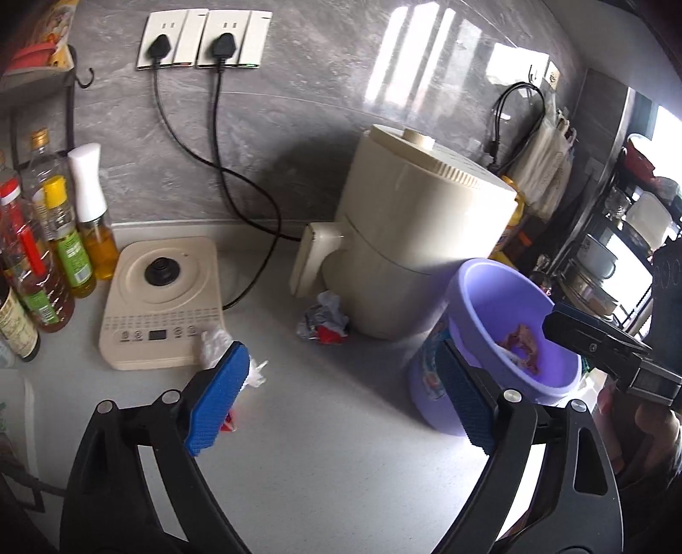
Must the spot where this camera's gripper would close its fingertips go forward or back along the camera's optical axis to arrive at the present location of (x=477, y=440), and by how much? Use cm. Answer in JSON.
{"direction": "back", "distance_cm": 6.8}

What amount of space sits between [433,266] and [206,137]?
0.349m

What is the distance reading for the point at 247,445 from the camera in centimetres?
21.4

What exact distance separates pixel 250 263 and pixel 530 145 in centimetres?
67.3

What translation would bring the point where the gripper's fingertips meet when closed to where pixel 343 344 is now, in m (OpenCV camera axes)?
(0.004, 0.062, 0.218)

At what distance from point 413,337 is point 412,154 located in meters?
0.270

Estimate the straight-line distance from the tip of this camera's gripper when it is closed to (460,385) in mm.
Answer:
66

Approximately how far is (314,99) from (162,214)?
0.985 feet

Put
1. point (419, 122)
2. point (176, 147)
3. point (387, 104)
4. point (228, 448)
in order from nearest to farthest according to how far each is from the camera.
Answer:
point (228, 448)
point (176, 147)
point (387, 104)
point (419, 122)

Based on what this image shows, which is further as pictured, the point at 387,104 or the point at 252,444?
the point at 387,104

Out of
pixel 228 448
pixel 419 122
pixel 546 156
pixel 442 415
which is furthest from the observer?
pixel 546 156

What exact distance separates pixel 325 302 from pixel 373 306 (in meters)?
0.061

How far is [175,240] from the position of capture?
0.367 meters

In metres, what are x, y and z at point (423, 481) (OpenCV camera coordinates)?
(0.095, 0.238, 0.219)

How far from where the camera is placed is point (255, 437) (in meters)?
0.223

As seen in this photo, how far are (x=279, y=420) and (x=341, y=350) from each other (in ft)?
0.424

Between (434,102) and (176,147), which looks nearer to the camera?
(176,147)

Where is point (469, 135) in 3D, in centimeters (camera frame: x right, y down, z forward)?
(26.9, -28.7, 44.3)

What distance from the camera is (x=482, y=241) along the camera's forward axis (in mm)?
278

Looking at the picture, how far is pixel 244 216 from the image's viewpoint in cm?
41.6

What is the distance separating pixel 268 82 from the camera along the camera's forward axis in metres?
0.282

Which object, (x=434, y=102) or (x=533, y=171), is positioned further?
(x=533, y=171)

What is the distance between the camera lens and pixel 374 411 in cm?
28.3

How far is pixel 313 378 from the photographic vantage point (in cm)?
29.9

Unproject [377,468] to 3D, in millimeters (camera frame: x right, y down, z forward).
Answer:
(41, 213, 226)

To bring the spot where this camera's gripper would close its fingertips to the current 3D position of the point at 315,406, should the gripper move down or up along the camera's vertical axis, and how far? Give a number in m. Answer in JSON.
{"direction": "down", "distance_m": 0.117}

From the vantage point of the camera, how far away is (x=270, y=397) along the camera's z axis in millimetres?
264
